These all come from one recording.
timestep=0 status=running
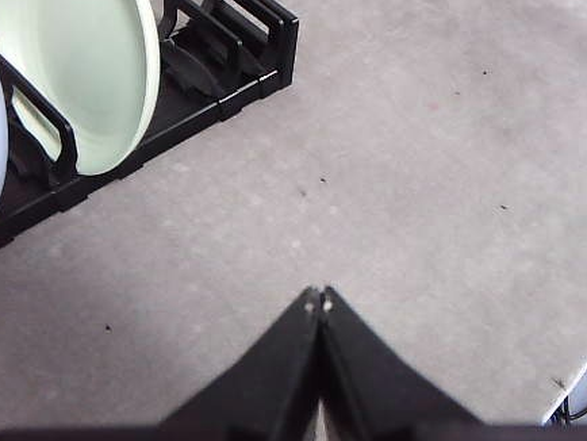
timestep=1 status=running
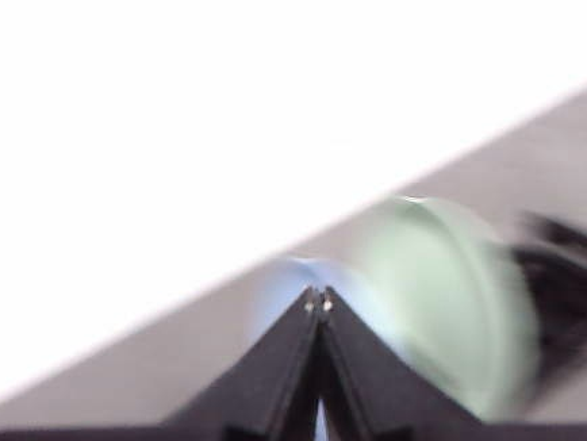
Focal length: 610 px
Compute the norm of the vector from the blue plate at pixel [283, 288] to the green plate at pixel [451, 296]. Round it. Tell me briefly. approx 15 cm
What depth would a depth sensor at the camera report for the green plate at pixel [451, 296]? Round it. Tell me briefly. About 52 cm from the camera.
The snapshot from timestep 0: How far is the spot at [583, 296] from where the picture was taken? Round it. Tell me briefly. It's 50 cm away.
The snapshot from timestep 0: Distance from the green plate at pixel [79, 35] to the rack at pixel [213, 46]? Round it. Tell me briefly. I get 15 cm.
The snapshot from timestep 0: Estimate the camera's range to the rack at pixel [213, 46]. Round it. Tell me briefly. Estimated at 59 cm.
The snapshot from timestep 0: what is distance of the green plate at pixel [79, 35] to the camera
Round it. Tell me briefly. Estimated at 48 cm.
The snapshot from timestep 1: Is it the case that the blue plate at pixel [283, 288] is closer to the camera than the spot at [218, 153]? Yep
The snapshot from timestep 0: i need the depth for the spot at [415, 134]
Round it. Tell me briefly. I'd estimate 59 cm.
